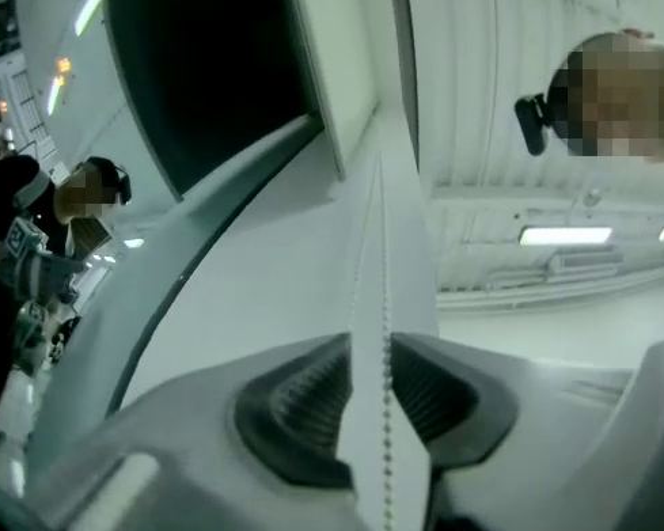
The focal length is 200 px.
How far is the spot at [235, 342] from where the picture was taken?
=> 212 mm.
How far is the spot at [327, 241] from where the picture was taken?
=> 280 mm.
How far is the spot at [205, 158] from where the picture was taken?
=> 511 mm.
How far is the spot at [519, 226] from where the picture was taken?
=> 1416 mm.
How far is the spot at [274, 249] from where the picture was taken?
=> 293 mm.
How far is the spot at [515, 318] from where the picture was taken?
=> 1893 mm.
